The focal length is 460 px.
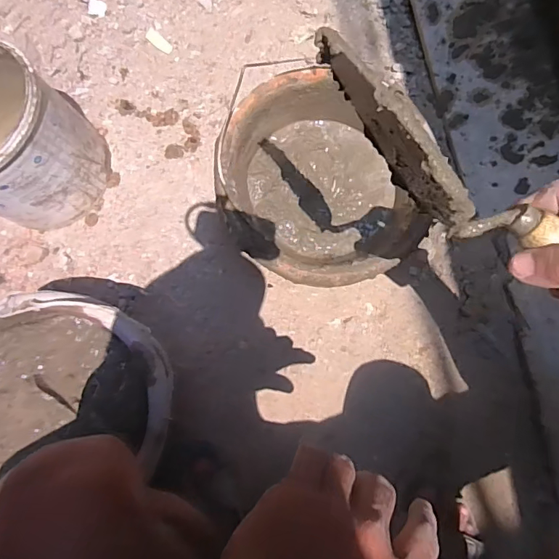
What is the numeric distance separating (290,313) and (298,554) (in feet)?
1.399

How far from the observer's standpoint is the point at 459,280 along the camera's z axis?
0.650m

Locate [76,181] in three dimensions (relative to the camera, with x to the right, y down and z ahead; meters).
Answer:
(-0.262, -0.131, 0.601)

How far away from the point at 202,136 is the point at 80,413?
1.311ft

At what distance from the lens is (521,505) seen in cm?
60.0

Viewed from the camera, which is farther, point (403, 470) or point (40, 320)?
point (403, 470)

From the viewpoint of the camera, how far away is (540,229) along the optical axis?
0.862ft

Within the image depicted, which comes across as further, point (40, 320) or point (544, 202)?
point (40, 320)

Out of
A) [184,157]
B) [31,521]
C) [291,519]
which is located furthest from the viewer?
[184,157]

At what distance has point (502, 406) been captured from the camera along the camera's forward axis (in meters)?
0.620

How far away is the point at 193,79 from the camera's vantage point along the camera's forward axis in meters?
0.680

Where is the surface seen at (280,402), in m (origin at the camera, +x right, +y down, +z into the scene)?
(0.004, 0.156, 0.628)

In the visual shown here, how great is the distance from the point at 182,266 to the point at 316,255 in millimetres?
201

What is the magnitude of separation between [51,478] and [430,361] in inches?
19.10

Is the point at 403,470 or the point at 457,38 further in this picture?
the point at 457,38

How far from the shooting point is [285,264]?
0.504 m

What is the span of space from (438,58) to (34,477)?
2.355ft

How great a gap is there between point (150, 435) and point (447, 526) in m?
0.366

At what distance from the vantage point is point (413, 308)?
64.6 cm

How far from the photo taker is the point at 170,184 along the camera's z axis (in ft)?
2.169

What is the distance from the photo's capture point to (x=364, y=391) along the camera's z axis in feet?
2.095

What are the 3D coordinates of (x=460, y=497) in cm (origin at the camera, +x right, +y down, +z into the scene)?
(22.6, 26.5, 59.9)

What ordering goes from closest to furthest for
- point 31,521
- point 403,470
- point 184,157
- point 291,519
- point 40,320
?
point 291,519
point 31,521
point 40,320
point 403,470
point 184,157
